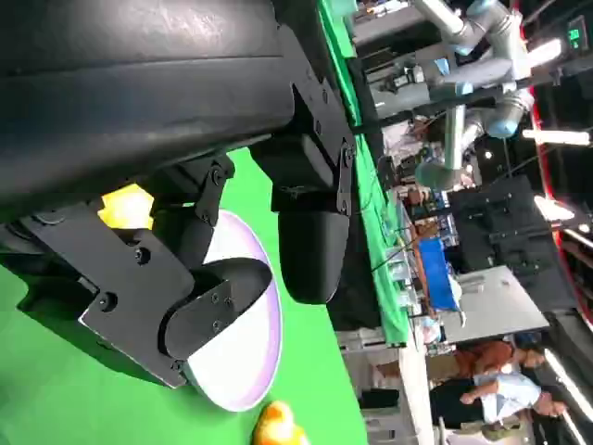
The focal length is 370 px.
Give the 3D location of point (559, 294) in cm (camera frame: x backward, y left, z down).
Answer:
(-195.9, -139.9, 38.4)

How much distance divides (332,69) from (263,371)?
2.826ft

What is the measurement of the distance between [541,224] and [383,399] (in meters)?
1.443

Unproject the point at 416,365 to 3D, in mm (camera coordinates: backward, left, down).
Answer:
(-1544, -488, 605)

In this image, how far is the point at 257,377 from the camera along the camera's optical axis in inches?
15.19

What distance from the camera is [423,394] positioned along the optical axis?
1.546 meters

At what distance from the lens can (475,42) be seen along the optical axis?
1729 millimetres

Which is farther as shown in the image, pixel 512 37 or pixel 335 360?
pixel 512 37

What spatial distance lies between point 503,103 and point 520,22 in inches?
14.55

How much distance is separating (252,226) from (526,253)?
214.4 centimetres

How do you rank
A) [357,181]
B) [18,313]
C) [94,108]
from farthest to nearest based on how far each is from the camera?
[357,181]
[18,313]
[94,108]

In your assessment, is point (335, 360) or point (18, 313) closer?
point (18, 313)

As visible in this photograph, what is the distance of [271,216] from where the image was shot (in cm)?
57.4

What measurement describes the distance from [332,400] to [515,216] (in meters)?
2.084

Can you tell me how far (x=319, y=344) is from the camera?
25.01 inches

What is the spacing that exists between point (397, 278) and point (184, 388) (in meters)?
0.929

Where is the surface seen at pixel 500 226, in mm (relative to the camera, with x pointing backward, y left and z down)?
(-2277, -1250, 18)

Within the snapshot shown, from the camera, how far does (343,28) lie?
1308 millimetres

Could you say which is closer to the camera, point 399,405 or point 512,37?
point 399,405

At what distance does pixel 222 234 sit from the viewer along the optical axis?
1.310ft

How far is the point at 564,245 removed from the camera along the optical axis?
4854mm

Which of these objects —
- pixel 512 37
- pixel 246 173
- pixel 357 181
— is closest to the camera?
pixel 246 173

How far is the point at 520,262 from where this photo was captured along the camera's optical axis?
2130mm
